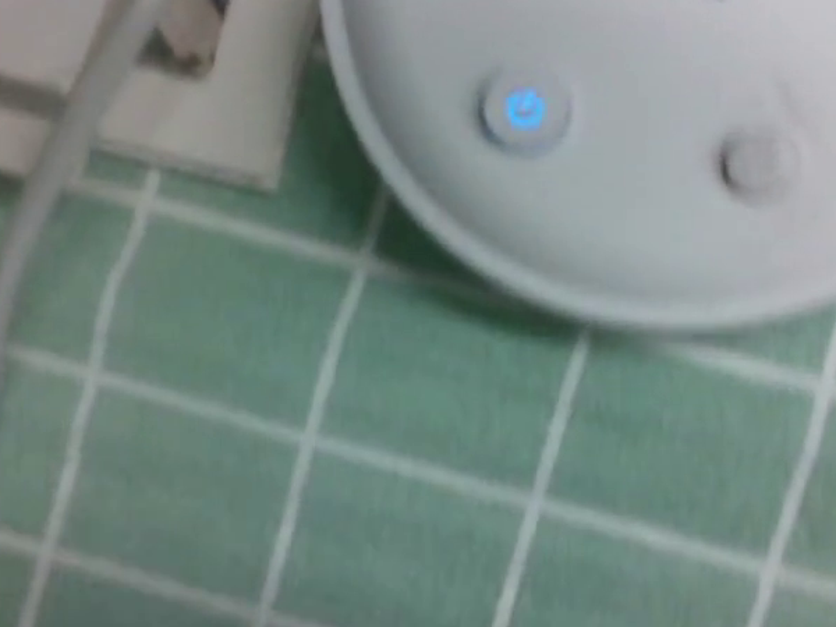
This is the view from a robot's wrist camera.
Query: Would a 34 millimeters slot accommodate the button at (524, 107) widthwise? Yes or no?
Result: Yes.
